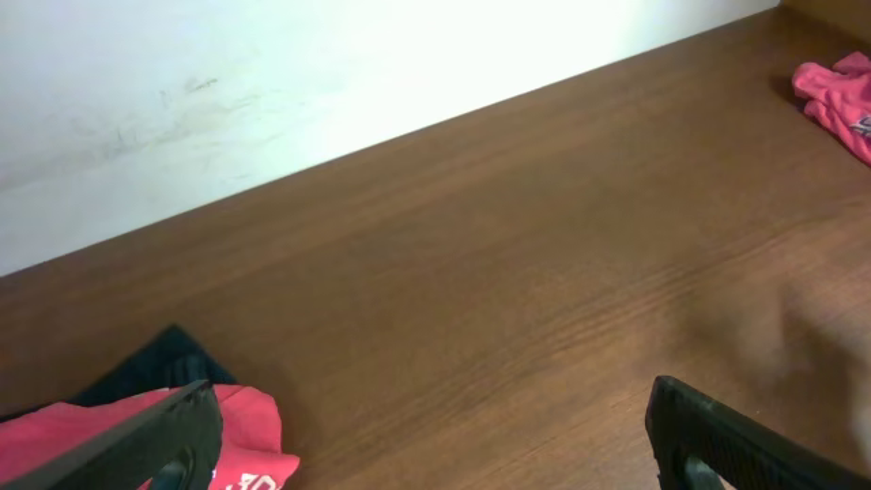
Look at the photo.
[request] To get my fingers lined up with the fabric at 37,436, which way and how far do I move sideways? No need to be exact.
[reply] 12 inches to the left
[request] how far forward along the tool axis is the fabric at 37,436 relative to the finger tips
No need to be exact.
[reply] 6 inches
